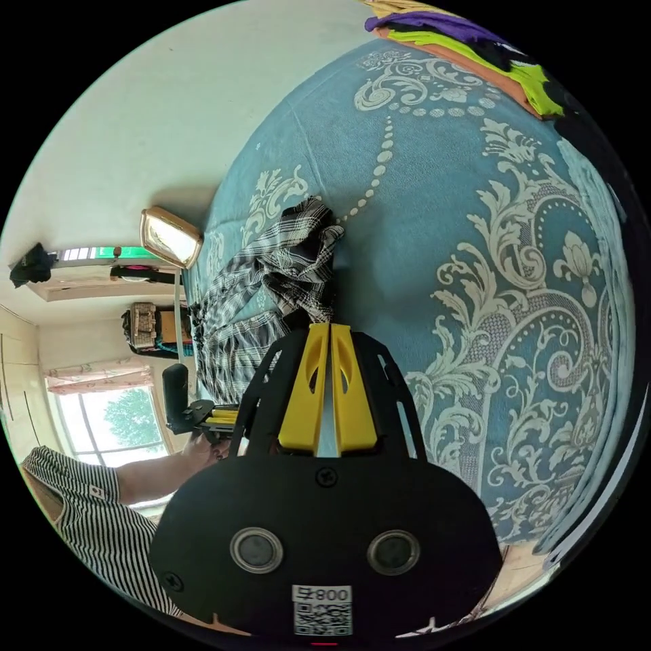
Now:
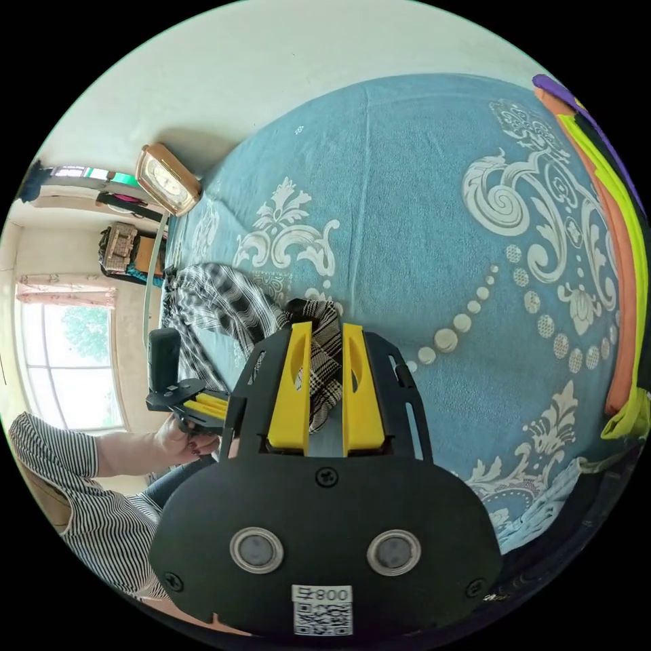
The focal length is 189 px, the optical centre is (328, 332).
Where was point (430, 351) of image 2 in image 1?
[381, 166]
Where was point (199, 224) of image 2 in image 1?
[209, 255]
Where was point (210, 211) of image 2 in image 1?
[215, 239]
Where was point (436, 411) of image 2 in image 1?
[412, 187]
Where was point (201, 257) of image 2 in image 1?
[217, 272]
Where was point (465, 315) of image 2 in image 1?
[387, 140]
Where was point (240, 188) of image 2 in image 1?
[232, 205]
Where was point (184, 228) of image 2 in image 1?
[197, 271]
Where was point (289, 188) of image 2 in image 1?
[265, 175]
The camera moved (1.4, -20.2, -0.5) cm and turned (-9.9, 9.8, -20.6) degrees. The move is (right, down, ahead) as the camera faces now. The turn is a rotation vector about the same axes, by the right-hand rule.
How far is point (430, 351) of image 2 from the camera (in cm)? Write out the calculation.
Match in image 1: (381, 166)
Lens distortion: too large to triangulate
Estimated depth: about 14.8 cm
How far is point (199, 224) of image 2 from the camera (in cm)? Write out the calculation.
Match in image 1: (209, 255)
Lens distortion: too large to triangulate
Estimated depth: about 46.6 cm
